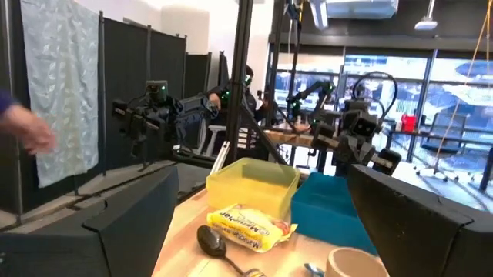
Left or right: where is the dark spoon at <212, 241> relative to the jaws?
left
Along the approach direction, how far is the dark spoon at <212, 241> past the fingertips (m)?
0.228
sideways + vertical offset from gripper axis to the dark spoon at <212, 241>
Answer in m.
left: 0.065; down: 0.249
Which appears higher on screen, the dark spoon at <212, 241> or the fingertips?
the fingertips
